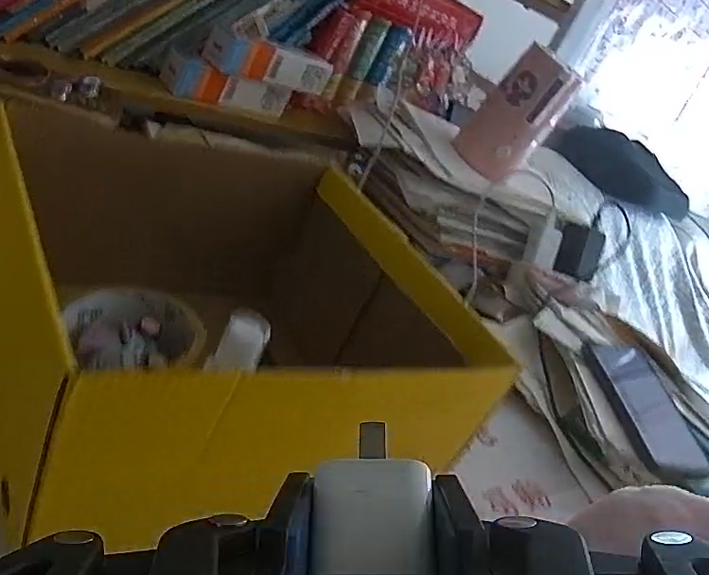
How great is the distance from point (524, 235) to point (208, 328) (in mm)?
446

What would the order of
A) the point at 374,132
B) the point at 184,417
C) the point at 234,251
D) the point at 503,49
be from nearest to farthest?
the point at 184,417 → the point at 234,251 → the point at 374,132 → the point at 503,49

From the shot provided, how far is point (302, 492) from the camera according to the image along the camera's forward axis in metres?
0.121

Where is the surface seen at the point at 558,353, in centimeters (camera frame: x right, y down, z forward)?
(18.0, 5.7, 60.8)

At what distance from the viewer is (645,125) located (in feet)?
5.422

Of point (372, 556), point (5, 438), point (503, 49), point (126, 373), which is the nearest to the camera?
point (372, 556)

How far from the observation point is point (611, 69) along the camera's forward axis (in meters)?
1.467

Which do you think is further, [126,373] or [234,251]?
[234,251]

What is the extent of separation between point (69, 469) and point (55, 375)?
0.040 metres

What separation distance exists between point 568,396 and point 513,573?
503mm

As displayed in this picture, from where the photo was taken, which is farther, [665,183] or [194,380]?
[665,183]

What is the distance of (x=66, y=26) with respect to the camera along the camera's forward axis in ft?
2.162

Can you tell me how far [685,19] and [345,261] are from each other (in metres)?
1.439

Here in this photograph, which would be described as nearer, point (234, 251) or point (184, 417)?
point (184, 417)

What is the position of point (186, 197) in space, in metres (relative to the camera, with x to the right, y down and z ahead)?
(-0.106, -0.058, 0.437)

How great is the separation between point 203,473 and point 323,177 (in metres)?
0.265

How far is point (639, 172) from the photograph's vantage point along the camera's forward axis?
4.575 ft

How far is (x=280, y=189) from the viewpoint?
1.547 feet

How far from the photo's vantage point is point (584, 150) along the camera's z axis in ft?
4.717

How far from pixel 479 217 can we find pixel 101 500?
1.906 feet

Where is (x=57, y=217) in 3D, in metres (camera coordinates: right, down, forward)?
(-0.178, -0.043, 0.397)

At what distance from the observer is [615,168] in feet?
4.595

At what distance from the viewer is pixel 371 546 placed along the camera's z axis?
0.116 m
